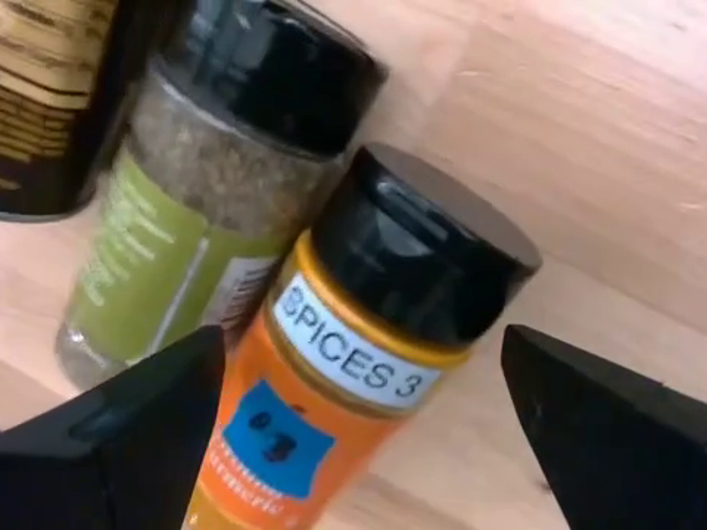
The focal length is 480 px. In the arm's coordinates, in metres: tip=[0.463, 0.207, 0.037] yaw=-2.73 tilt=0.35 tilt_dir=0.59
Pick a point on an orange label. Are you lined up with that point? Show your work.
Orange label: at (292, 443)
Spot straight below the gripper: (371, 348)
Error right in the image ≈ -0.014 m
Error up in the image ≈ -0.020 m
Image right, in the arm's axes = (cos(yaw), sin(yaw)) = (cos(-2.73), sin(-2.73)) = (-0.916, -0.400)
Image up, in the arm's axes = (-sin(yaw), cos(yaw)) = (0.400, -0.916)
Move = error right × image right + error up × image up = -0.014 × (-0.916, -0.400) + (-0.020) × (0.400, -0.916) = (0.005, 0.024) m
Goal = tip + move = (0.463, 0.207) + (0.005, 0.024) = (0.468, 0.231) m
Length of the move = √(0.005² + 0.024²) = 0.025 m
Lined up (within 0.02 m)? 0.025 ≥ 0.02, so no
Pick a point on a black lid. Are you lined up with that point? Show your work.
Black lid: at (270, 66)
Spot straight below the gripper: (371, 348)
Error right in the image ≈ -0.020 m
Error up in the image ≈ 0.059 m
Image right, in the arm's axes = (cos(yaw), sin(yaw)) = (cos(-2.73), sin(-2.73)) = (-0.916, -0.400)
Image up, in the arm's axes = (-sin(yaw), cos(yaw)) = (0.400, -0.916)
Move = error right × image right + error up × image up = -0.020 × (-0.916, -0.400) + 0.059 × (0.400, -0.916) = (0.042, -0.046) m
Goal = tip + move = (0.463, 0.207) + (0.042, -0.046) = (0.505, 0.161) m
Length of the move = √(0.042² + (-0.046)²) = 0.062 m
Lined up (within 0.02 m)? 0.062 ≥ 0.02, so no
